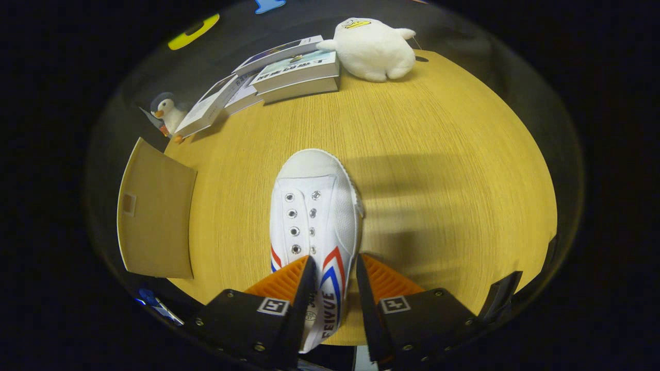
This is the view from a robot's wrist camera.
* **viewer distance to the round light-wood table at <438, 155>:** 0.18m
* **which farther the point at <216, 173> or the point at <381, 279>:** the point at <216, 173>
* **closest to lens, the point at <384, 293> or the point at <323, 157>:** the point at <384, 293>
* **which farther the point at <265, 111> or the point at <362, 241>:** the point at <265, 111>
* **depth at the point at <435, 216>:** 0.16m
